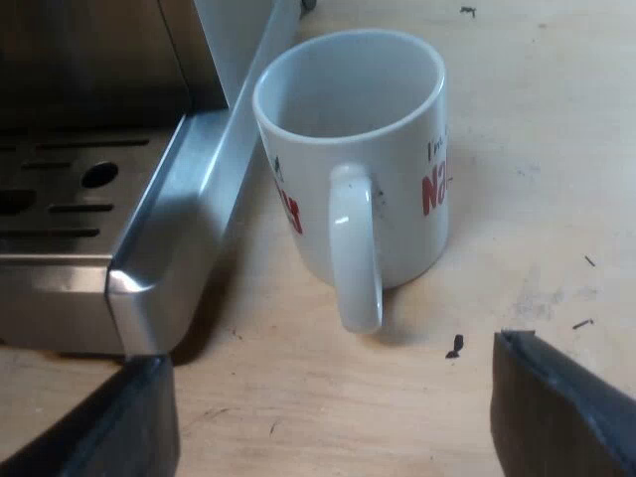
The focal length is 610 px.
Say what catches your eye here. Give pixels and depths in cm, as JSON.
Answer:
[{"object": "drip tray", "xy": [60, 189], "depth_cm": 29.8}]

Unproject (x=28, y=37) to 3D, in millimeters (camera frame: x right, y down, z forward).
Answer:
(-154, -110, 316)

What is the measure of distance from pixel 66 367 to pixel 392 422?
0.527 feet

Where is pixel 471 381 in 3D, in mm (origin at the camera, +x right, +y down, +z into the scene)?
(61, 56, 257)

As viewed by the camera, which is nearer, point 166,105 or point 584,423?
point 584,423

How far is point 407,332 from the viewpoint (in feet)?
0.914

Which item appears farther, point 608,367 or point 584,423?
point 608,367

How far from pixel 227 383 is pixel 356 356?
60 mm

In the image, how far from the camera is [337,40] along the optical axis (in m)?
0.281

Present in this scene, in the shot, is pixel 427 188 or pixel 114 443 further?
pixel 427 188

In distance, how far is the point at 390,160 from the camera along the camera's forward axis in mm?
239

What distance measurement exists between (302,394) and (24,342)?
0.450ft

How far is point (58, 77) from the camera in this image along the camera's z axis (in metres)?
0.332

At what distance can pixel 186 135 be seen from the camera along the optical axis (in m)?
0.317

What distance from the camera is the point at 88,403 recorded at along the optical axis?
89mm

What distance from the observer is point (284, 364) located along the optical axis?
278 mm

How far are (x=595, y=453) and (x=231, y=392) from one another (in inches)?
8.39

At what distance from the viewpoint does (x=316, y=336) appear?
0.936 ft
